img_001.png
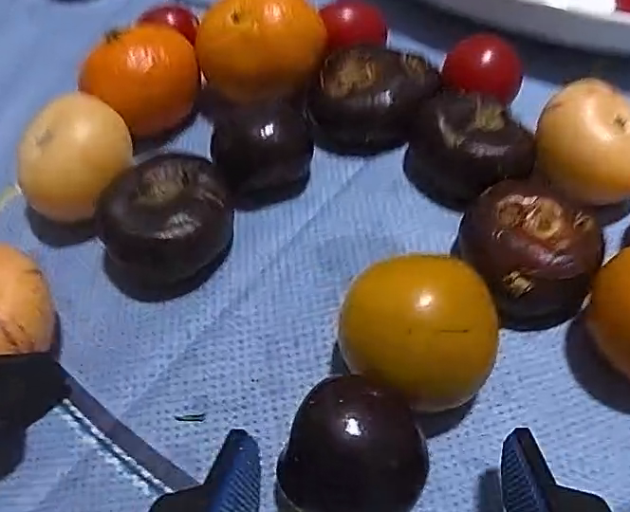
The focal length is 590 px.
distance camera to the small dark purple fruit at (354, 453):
106 millimetres
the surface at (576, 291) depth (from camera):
144 millimetres
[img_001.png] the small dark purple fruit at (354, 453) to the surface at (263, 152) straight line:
98 millimetres
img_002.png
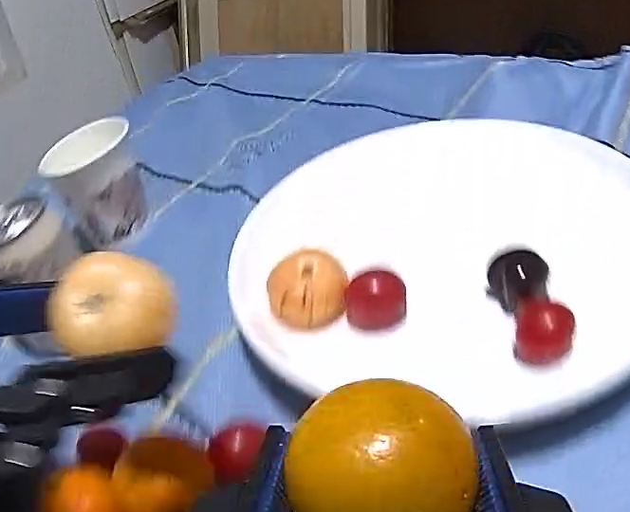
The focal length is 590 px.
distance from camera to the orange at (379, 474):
95 millimetres
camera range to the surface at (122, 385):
159 millimetres
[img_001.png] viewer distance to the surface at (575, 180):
166 millimetres
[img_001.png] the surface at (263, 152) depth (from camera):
173 millimetres
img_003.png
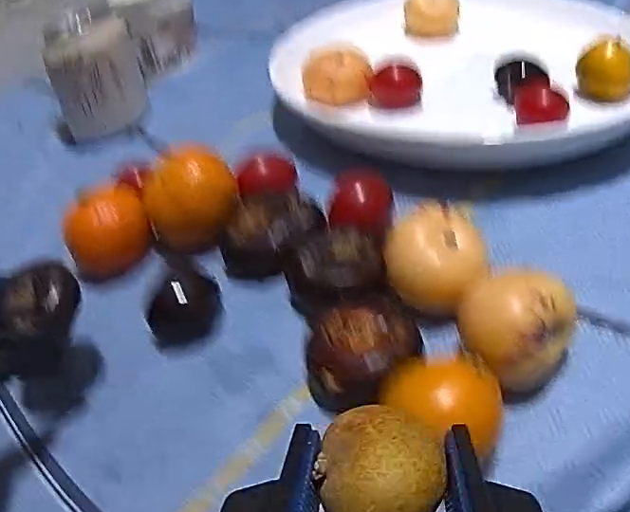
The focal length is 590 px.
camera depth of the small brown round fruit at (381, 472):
107 millimetres
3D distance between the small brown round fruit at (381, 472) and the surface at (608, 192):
216 millimetres
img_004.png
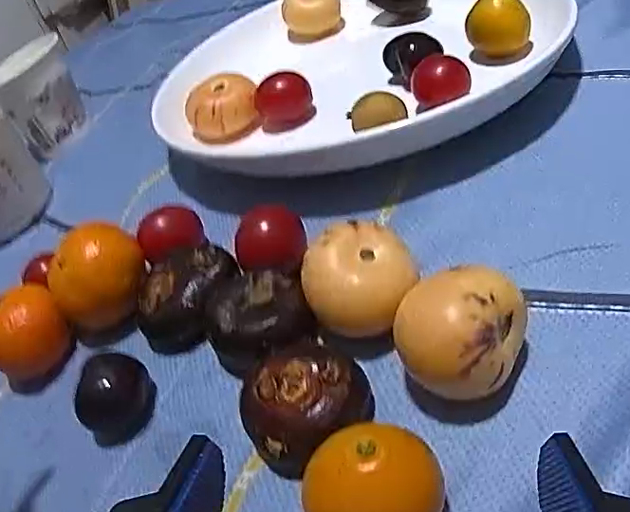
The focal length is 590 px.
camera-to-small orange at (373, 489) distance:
130 millimetres
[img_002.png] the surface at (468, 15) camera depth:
1204 millimetres
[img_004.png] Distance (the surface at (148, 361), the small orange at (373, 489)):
134 millimetres
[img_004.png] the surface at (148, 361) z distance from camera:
235 millimetres
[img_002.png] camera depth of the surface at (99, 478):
236 millimetres
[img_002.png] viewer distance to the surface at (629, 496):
202 millimetres
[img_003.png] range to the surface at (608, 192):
261 millimetres
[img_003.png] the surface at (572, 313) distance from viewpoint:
181 millimetres
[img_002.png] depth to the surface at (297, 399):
285 millimetres
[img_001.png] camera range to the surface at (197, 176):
168 millimetres
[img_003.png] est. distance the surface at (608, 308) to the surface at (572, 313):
40 millimetres
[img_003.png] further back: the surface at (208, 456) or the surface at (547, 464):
the surface at (208, 456)
